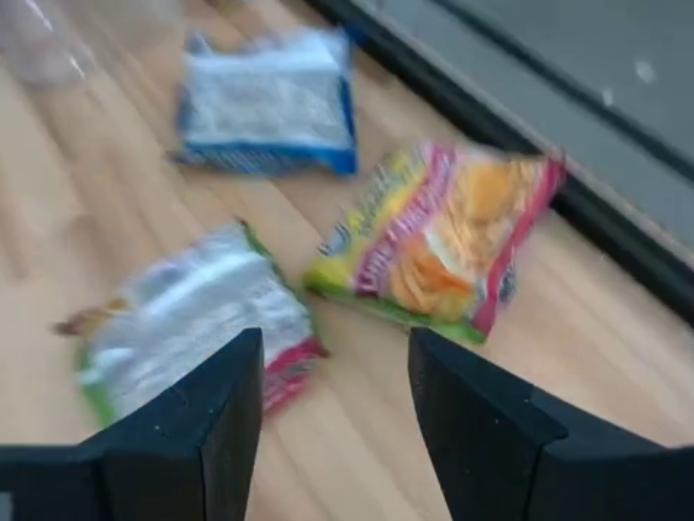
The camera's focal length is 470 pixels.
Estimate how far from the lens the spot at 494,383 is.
3.1 inches
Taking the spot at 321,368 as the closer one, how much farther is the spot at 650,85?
50.9 inches
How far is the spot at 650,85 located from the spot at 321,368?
67.6 inches
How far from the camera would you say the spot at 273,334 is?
9.6 inches
